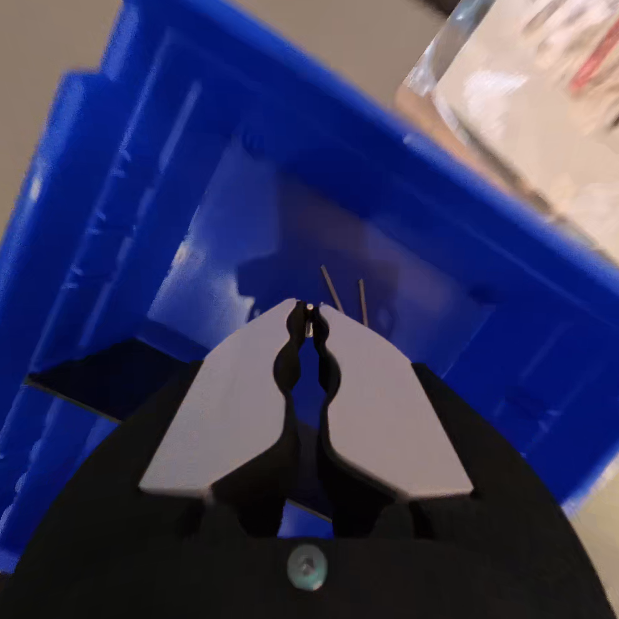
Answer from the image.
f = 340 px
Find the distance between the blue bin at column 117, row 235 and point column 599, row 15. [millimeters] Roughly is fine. 263
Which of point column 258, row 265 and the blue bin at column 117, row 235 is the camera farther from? point column 258, row 265
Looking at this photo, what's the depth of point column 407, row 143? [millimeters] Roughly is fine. 101
